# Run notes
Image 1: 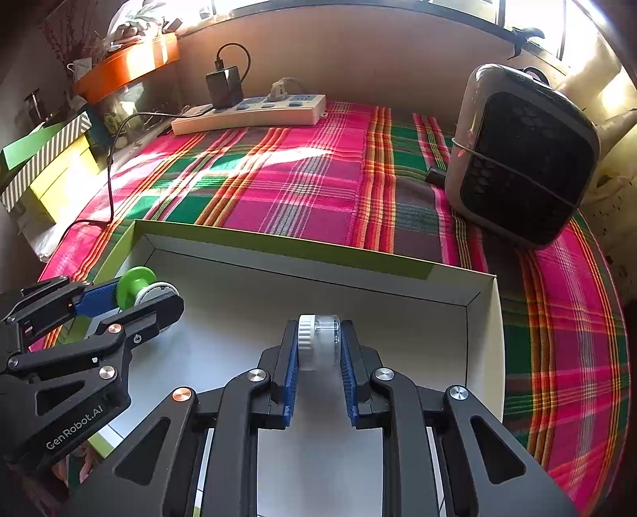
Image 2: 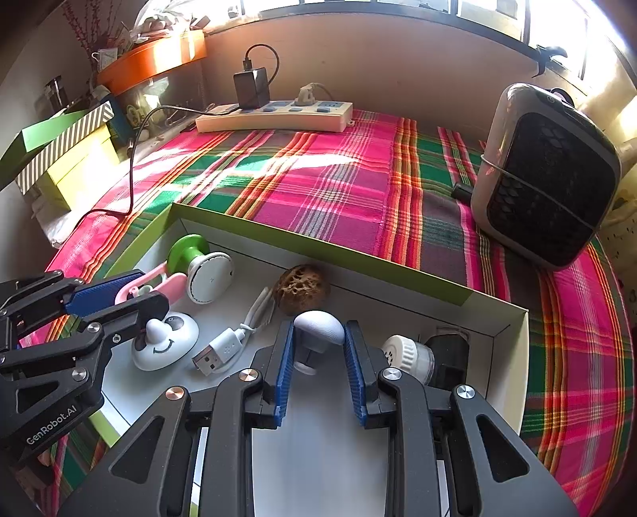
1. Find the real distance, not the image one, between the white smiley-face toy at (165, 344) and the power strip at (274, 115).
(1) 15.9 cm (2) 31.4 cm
2
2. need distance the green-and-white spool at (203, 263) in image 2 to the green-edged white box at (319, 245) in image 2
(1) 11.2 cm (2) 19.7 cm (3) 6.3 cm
3
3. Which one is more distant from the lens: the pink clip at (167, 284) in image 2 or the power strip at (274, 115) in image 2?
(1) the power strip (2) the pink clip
1
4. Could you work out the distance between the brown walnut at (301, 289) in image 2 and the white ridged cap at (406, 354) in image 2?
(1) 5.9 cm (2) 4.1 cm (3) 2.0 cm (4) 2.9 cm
1
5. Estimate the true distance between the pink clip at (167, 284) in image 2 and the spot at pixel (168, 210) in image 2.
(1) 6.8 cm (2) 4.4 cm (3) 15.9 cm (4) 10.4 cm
1
